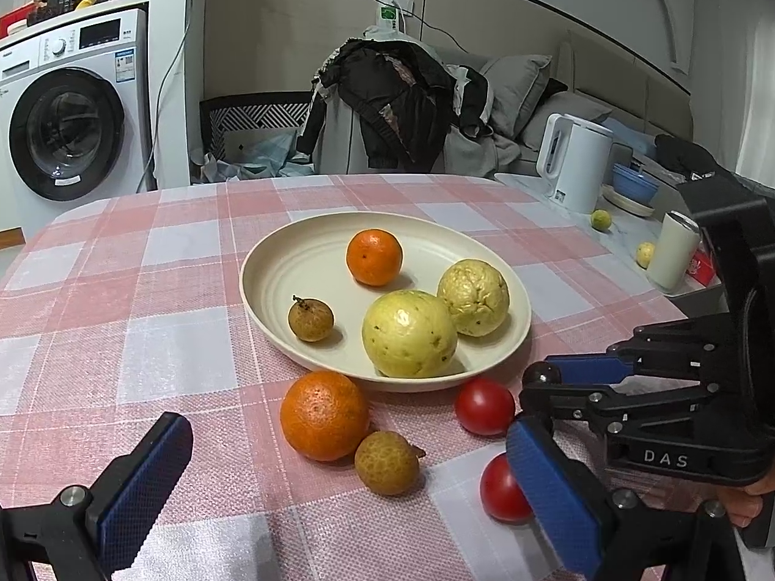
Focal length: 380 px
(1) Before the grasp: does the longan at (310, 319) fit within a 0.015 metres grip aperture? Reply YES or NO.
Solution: NO
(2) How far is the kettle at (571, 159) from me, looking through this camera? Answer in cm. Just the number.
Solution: 73.9
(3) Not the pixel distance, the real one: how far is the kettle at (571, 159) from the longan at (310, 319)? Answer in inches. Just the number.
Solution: 33.3
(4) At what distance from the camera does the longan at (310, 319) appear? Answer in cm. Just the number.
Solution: 21.6
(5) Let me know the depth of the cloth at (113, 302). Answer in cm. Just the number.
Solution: 25.0
